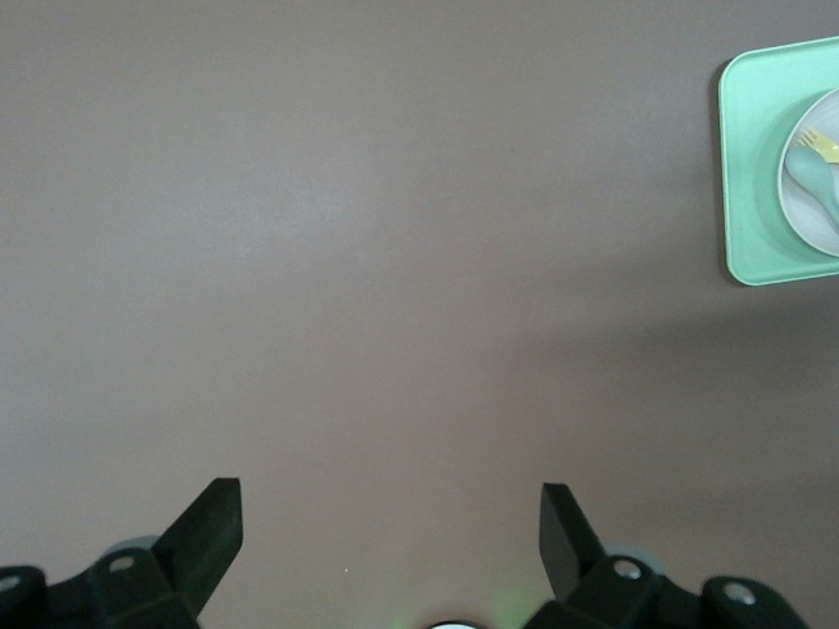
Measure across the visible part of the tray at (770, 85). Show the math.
Physical size ~ 26.7 cm
Edges: (778, 46), (778, 282)
Size in the image = 282 - 46 = 236 px
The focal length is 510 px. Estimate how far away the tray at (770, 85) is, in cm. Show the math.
Distance from the camera = focal length * physical size / size in the image = 510 * 26.7 / 236 = 57.7 cm
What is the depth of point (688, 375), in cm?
63.9
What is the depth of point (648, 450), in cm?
65.7
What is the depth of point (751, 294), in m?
0.618
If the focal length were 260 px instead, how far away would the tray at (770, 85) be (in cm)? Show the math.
Distance from the camera = focal length * physical size / size in the image = 260 * 26.7 / 236 = 29.4 cm
